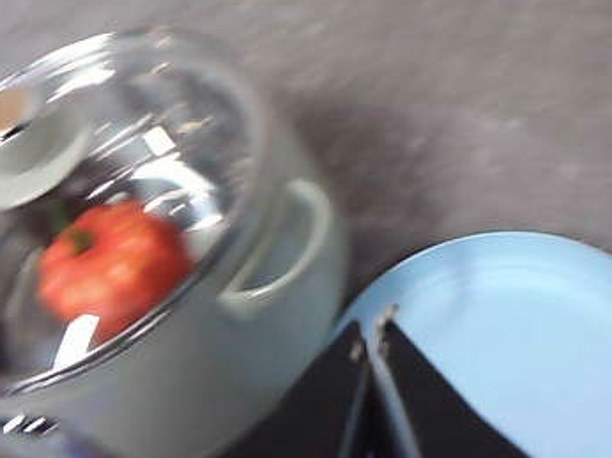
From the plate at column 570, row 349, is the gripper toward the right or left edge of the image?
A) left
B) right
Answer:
A
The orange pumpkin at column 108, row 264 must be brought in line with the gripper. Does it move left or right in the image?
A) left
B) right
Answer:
B
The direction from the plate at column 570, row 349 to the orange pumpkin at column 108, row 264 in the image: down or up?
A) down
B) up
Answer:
B
